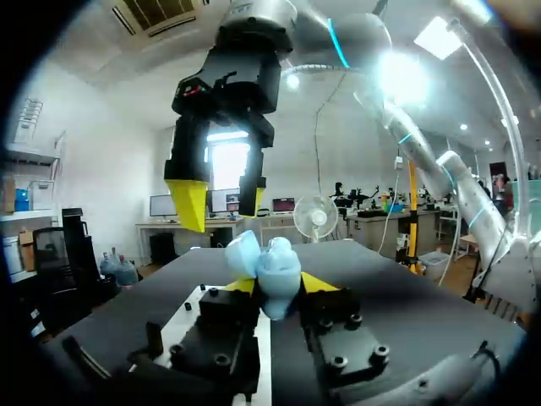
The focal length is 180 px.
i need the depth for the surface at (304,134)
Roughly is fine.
roughly 2.8 metres
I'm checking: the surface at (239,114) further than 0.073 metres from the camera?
yes
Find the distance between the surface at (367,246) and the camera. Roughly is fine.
roughly 1.4 metres
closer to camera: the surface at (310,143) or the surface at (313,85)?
the surface at (313,85)
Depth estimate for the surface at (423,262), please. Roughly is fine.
roughly 1.2 metres
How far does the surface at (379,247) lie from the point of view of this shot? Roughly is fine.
roughly 1.4 metres
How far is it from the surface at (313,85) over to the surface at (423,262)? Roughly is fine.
roughly 2.7 metres
